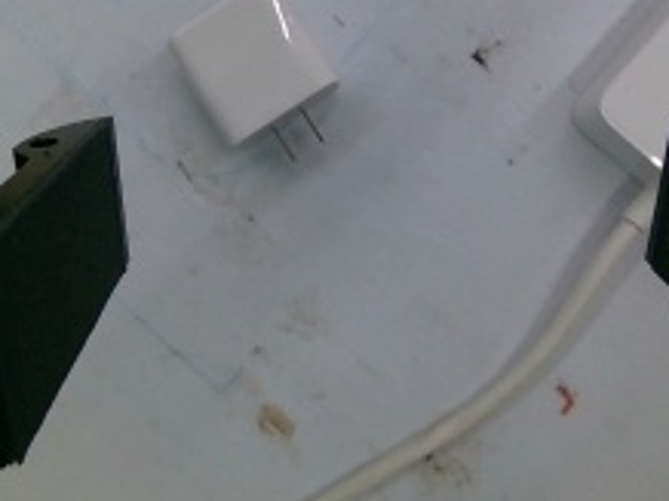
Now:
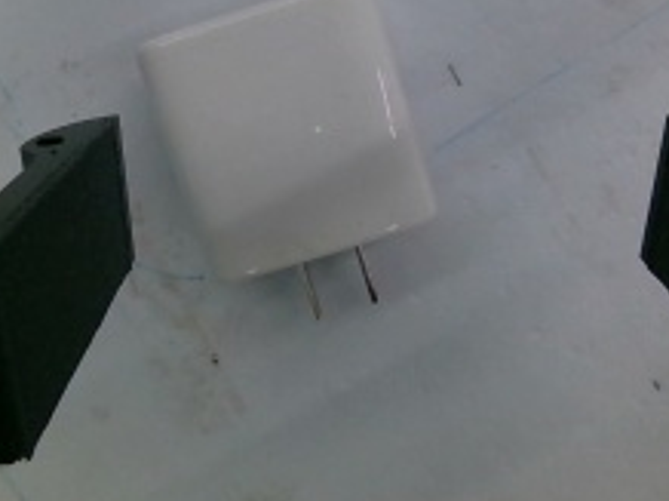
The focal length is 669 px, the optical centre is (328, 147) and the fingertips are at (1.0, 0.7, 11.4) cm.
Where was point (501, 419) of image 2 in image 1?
[426, 207]
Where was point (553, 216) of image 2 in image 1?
[417, 82]
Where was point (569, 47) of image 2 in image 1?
out of view
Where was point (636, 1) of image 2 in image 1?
out of view
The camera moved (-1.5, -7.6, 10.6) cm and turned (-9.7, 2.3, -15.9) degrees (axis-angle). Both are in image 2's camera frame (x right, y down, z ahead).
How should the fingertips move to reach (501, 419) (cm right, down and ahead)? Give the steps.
In image 1: (426, 207)
Lens distortion: small
With the camera's turn undone = (426, 207) rotated by (9.7, -2.3, 15.9) degrees = (394, 116)
Shift in y = 116 - 419 = -303 px
Pixels from centre = 116 - 147 = -31 px
Depth = (focal length * move down - pixels from centre * move ahead) / shift = (669 * (-7.6) - (-31) * 10.6) / (-303) = (-5084.4 - (-328.6)) / (-303) = -4755.8 / (-303) = 15.7 cm
Right of the camera = (x - centre x) * depth / focal length = (501 - 328) * 15.7 / 669 = 4.1 cm
Down from the camera = (y - centre y) * depth / focal length = (419 - 147) * 15.7 / 669 = 6.4 cm
Offset = (right, down, depth) - fingertips = (4.1, 6.4, 15.7) - (1.0, 0.7, 11.4) = (3.1, 5.7, 4.3) cm
Between the fingers? no
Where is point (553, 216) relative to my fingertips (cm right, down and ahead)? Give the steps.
In image 1: (417, 82)
Lens distortion: small
With the camera's turn undone = (417, 82) rotated by (9.7, -2.3, 15.9) degrees = (423, -9)
Shift in y = -9 - 216 = -225 px
Pixels from centre = -9 - 147 = -156 px
Depth = (focal length * move down - pixels from centre * move ahead) / shift = (669 * (-7.6) - (-156) * 10.6) / (-225) = (-5084.4 - (-1653.6)) / (-225) = -3430.8 / (-225) = 15.2 cm
Right of the camera = (x - centre x) * depth / focal length = (553 - 328) * 15.2 / 669 = 5.1 cm
Down from the camera = (y - centre y) * depth / focal length = (216 - 147) * 15.2 / 669 = 1.6 cm
Offset = (right, down, depth) - fingertips = (5.1, 1.6, 15.2) - (1.0, 0.7, 11.4) = (4.1, 0.9, 3.8) cm
Between the fingers? no
